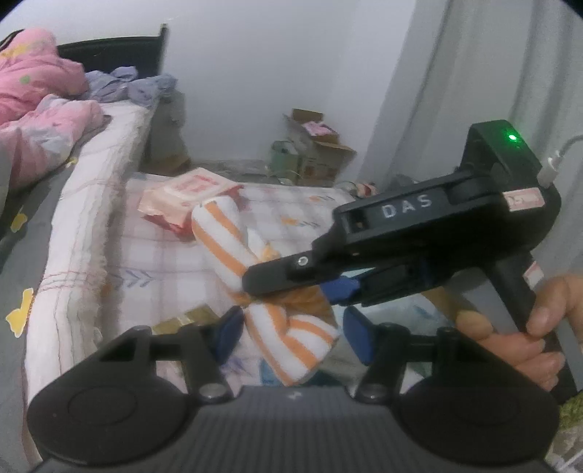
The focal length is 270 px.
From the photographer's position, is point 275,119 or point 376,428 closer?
point 376,428

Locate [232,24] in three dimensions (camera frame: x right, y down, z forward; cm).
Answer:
(-40.4, -143.3, 126.4)

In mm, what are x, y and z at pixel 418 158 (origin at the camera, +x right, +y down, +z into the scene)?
(806, -592, 1581)

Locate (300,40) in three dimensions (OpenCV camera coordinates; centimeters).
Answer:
(3.5, -145.5, 148.8)

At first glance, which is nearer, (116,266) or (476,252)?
(476,252)

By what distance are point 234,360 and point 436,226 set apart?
0.26 meters

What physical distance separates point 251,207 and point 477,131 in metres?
0.47

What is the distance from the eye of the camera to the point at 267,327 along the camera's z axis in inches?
5.58

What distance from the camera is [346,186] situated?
1769mm

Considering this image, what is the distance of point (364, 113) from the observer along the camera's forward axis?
5.211ft

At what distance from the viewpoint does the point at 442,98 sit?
132.7 centimetres

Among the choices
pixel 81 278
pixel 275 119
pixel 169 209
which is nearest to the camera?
pixel 81 278

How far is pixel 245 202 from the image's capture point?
561mm

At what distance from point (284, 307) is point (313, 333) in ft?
0.07

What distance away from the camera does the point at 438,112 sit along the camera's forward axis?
1384 mm

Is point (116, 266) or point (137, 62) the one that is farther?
point (137, 62)

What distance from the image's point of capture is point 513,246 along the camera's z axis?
4.27 inches

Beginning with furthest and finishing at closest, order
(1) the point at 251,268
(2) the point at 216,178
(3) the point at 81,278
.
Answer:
1. (2) the point at 216,178
2. (3) the point at 81,278
3. (1) the point at 251,268

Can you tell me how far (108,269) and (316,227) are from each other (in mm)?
388

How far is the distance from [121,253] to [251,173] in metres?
1.60

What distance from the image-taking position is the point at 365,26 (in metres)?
1.36

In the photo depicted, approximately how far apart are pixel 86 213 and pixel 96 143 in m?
0.42

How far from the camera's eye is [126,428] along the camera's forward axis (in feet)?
0.13
